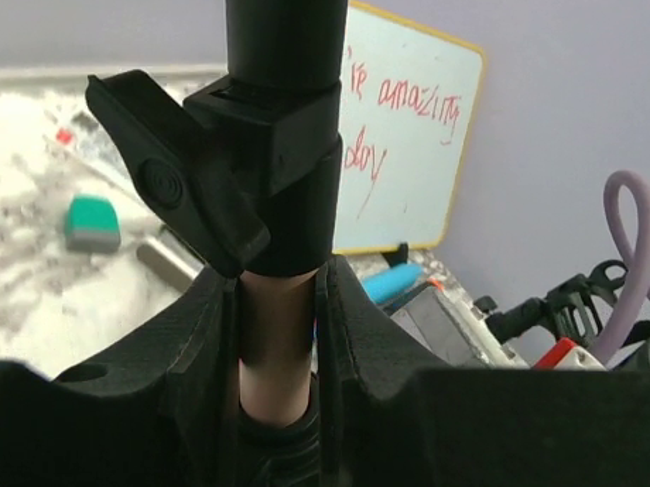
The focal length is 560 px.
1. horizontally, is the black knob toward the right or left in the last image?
left
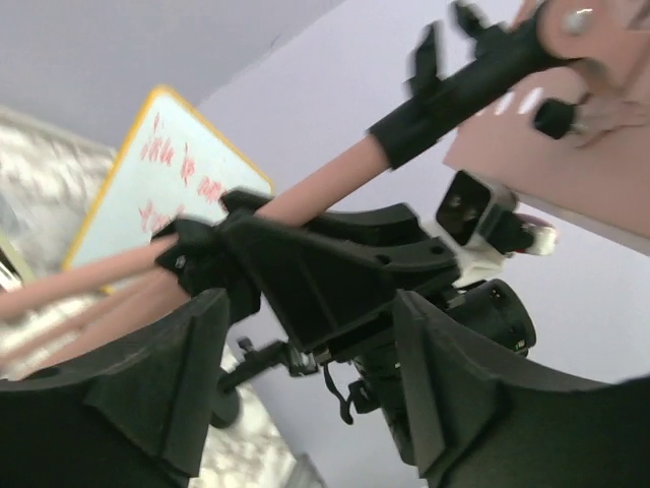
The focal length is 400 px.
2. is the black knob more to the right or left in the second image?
right
